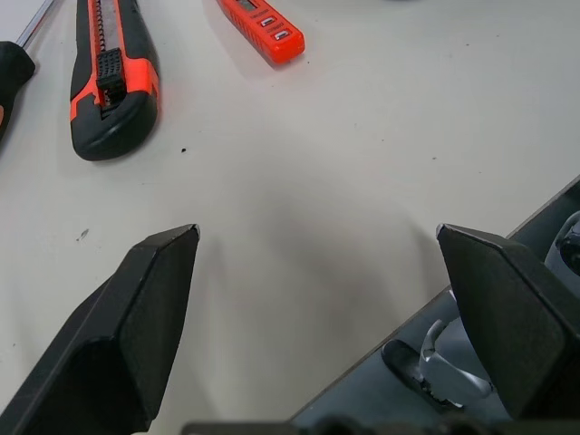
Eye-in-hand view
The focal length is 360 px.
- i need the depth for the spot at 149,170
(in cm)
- I'd say 14.1 cm.
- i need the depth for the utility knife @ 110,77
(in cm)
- I'd say 14.6 cm.
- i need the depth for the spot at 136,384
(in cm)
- I'd say 6.2 cm.
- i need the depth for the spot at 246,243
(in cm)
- I'd say 12.0 cm.
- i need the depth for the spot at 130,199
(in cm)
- I'd say 13.4 cm.
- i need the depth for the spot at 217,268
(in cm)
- I'd say 11.6 cm.
